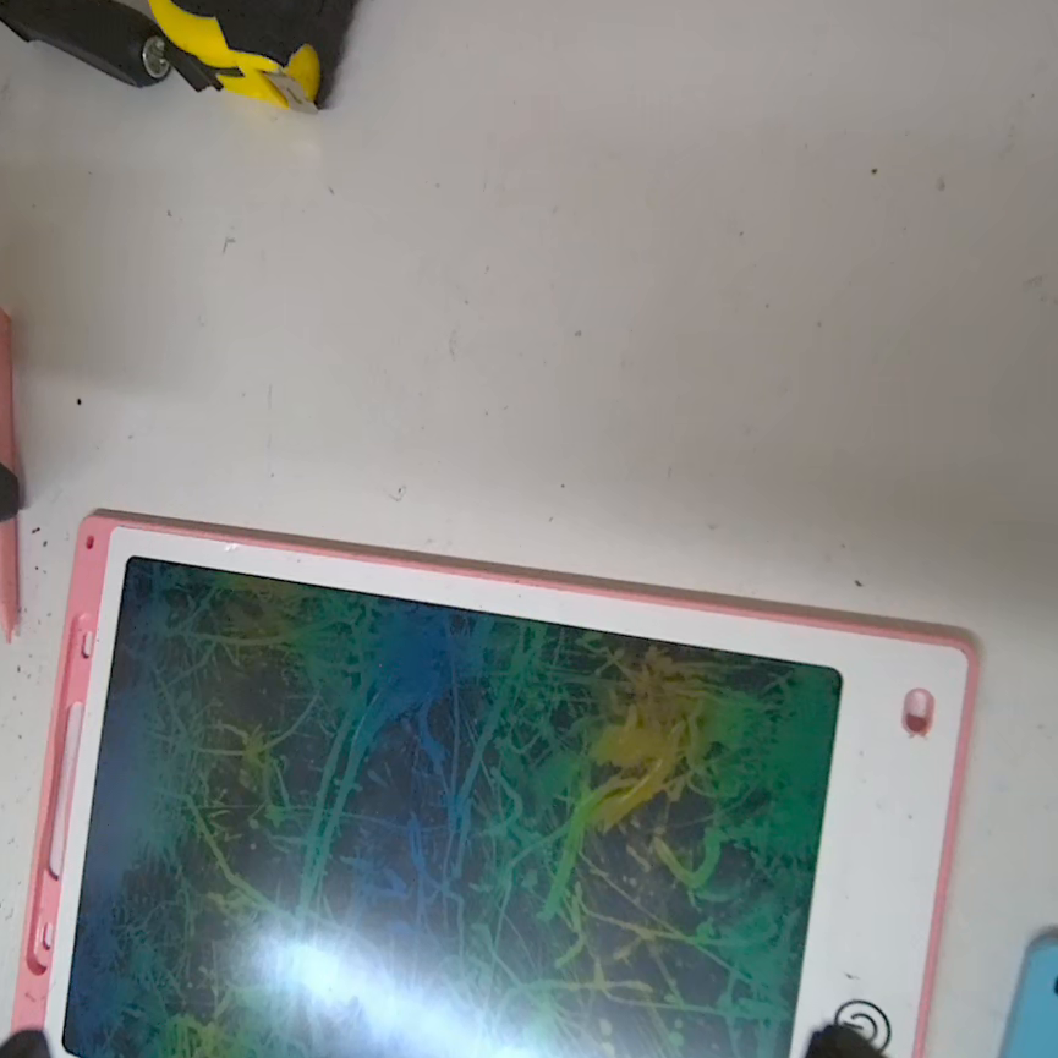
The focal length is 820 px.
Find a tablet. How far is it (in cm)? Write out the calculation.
Location: (478, 850)
Edges: (34, 883), (922, 1010)
Span in pixels = sqrt((922 - 34)**2 + (1010 - 883)**2) = 897 px
True span ~ 27.9 cm
Depth = focal length * true span / span in pixels = 820 * 27.9 / 897 = 25.5 cm
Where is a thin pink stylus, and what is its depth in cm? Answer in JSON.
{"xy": [5, 427], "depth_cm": 31.4}
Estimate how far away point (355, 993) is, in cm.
25.4
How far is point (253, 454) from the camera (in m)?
0.278
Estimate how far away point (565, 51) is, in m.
0.249
